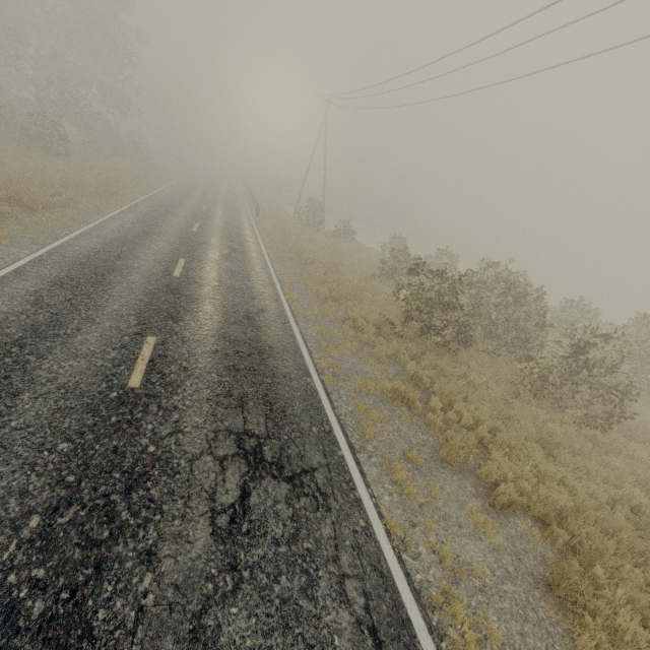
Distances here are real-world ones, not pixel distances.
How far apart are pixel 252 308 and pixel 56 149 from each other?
92.5 ft

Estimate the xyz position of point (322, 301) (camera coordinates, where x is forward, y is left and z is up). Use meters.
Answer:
(13.55, 0.11, 1.00)

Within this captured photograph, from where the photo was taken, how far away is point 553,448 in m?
8.11

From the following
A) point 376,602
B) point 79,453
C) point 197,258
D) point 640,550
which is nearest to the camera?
point 376,602

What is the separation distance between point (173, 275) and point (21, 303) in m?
4.06

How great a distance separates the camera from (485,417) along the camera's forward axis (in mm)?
8406

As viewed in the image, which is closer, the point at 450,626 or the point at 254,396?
the point at 450,626

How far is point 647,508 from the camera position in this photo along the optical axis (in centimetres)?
664

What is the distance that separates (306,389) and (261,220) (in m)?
23.3

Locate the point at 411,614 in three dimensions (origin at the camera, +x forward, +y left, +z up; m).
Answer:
(3.76, -1.01, -3.36)

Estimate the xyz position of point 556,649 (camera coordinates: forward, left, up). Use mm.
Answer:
(4047, -2877, -4041)

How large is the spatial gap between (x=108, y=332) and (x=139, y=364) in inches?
51.3

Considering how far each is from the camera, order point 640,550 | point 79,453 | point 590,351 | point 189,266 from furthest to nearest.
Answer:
point 189,266 → point 590,351 → point 640,550 → point 79,453

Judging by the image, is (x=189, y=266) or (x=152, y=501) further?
(x=189, y=266)

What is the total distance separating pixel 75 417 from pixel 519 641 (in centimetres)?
652

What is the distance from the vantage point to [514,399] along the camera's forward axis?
391 inches

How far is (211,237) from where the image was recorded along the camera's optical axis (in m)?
16.6

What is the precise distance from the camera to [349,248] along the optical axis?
86.5 feet

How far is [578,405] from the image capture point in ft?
35.9

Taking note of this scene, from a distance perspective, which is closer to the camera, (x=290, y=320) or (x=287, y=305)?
(x=290, y=320)

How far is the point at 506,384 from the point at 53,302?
43.3 feet

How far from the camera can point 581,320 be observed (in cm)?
1794
